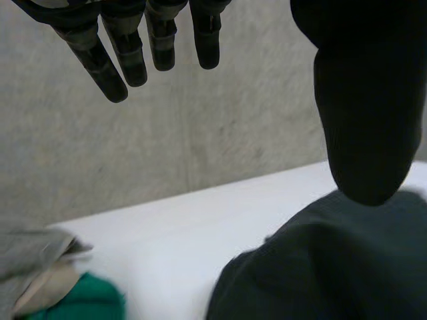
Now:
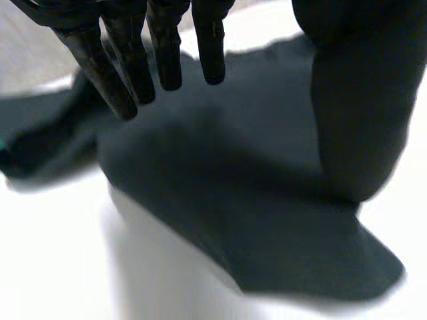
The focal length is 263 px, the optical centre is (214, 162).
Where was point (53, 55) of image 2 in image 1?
[163, 177]
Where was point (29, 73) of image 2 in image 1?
[136, 190]
